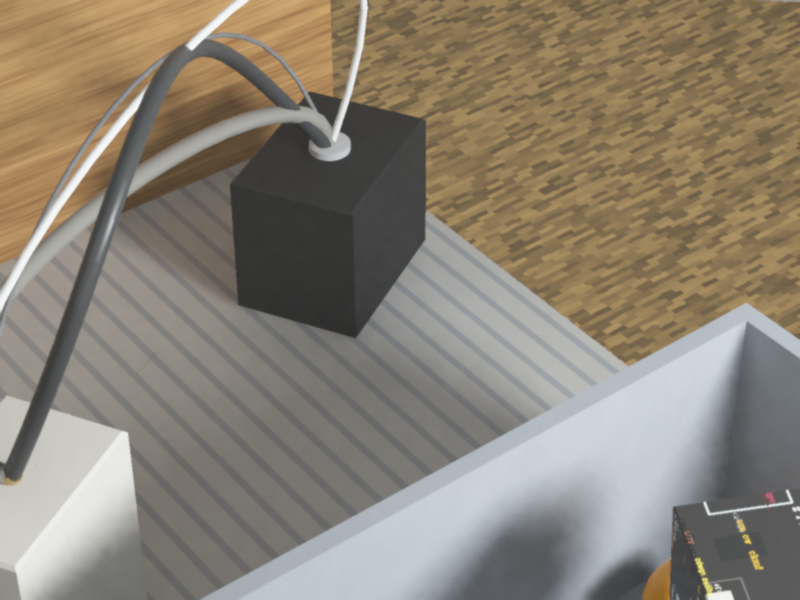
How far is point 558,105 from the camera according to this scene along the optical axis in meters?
3.253

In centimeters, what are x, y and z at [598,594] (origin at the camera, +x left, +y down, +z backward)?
(-11.3, 16.8, -117.8)

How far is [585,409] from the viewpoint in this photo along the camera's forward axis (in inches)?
42.21

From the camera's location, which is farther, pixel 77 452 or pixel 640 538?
pixel 640 538

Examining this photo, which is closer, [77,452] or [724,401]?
[77,452]

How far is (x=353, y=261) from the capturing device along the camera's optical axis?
52.62 inches

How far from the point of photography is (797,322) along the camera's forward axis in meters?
2.837

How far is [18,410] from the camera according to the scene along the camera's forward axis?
110.8cm

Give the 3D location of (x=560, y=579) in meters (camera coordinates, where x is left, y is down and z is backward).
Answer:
(-0.089, 0.154, -1.144)

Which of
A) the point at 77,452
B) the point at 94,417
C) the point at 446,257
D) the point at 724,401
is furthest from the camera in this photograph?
the point at 446,257

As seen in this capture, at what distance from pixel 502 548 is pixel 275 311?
0.355 meters

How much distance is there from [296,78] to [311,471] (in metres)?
0.257

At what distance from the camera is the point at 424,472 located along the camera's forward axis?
4.200ft

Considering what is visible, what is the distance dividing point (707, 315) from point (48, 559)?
1.902 meters

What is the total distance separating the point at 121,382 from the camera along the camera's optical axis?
4.419 ft

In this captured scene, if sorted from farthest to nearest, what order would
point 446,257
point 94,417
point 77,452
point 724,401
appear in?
point 446,257 > point 94,417 > point 724,401 > point 77,452

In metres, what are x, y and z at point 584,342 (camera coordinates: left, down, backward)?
(-0.123, 0.028, -1.376)

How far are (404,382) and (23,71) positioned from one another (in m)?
0.326

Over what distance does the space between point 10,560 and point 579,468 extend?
30.0 cm

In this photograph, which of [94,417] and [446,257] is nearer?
[94,417]

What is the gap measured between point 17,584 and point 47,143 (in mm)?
465

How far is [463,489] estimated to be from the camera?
1.040 m

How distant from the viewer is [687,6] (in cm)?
348.3
